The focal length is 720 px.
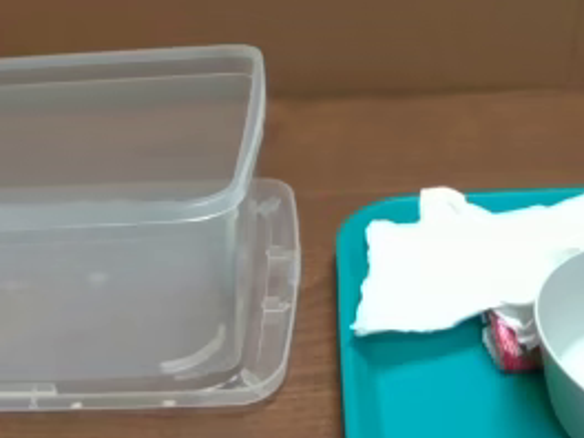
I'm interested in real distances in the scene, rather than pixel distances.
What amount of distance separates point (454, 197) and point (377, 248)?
0.205 ft

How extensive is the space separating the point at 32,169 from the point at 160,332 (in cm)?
19.9

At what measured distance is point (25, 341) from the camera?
0.319 metres

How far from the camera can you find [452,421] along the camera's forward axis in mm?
306

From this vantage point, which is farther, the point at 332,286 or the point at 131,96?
the point at 131,96

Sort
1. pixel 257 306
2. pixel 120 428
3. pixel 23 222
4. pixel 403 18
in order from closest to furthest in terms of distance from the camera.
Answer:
pixel 23 222
pixel 120 428
pixel 257 306
pixel 403 18

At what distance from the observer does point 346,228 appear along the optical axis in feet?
1.354

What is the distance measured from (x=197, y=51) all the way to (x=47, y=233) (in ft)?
0.558

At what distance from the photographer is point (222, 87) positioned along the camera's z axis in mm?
411

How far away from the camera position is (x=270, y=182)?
0.468m

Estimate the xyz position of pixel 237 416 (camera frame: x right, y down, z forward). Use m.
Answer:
(-0.024, 0.087, 0.318)

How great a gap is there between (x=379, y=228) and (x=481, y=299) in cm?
8.9

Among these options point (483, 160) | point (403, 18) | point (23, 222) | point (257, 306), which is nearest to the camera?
point (23, 222)

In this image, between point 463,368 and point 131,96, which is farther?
point 131,96

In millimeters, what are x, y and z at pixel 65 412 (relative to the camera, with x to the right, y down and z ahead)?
(-103, 88, 327)

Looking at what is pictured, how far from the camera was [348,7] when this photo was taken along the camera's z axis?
0.580 m

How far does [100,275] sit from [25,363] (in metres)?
0.068

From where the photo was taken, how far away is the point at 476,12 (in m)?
0.575

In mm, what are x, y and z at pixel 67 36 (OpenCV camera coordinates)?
(-195, -158, 615)

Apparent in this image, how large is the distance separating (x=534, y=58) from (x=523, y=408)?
0.370 meters

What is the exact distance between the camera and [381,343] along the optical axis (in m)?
0.347

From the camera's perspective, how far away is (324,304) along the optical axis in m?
0.381

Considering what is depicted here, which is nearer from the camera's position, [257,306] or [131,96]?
[257,306]
